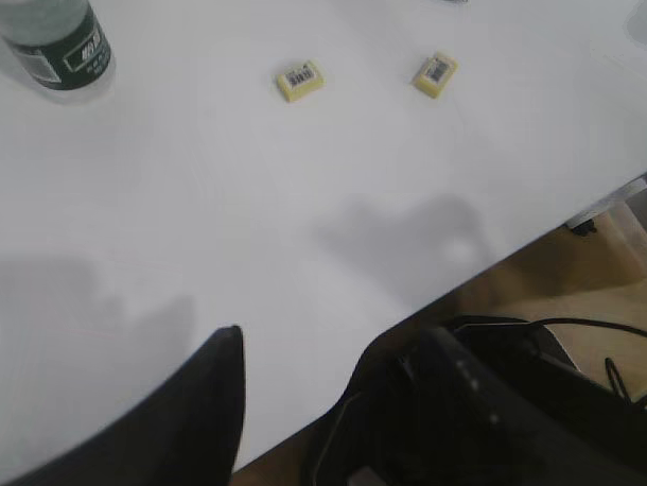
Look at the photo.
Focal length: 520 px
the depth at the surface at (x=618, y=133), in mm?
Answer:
Approximately 429 mm
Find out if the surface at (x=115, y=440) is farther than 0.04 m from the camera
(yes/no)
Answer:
Yes
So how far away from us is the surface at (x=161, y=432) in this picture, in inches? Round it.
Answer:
Approximately 3 in
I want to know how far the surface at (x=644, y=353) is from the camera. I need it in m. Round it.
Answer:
Approximately 1.13 m
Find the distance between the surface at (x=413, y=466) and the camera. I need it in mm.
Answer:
Approximately 823 mm
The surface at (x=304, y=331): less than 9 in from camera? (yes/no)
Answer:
No
